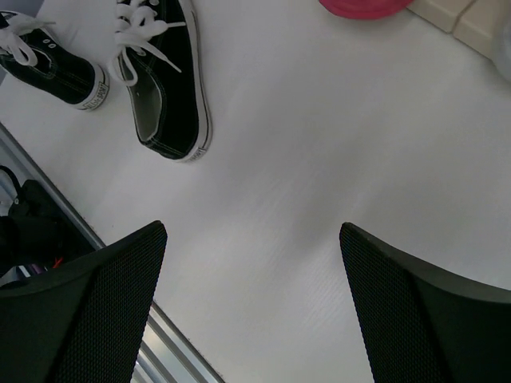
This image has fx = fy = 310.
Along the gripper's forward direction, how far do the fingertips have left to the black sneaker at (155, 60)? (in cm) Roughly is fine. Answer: 21
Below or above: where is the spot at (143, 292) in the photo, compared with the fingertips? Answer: below
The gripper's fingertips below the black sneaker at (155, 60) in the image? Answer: yes
